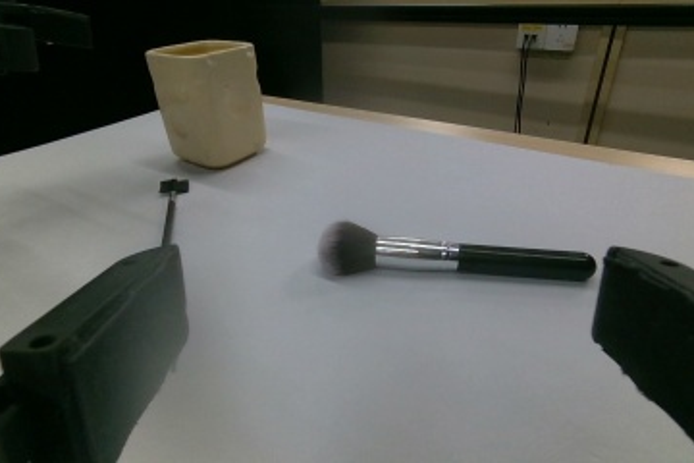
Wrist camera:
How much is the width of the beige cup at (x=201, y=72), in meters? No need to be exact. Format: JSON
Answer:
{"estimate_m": 0.10}
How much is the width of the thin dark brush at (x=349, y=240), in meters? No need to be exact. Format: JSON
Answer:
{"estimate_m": 0.03}
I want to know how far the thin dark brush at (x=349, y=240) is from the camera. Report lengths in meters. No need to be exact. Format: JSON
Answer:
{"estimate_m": 0.26}
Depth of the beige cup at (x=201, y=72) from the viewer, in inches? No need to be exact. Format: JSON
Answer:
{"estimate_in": 14}
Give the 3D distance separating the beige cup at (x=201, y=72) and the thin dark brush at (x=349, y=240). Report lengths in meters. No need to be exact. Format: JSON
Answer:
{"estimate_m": 0.22}
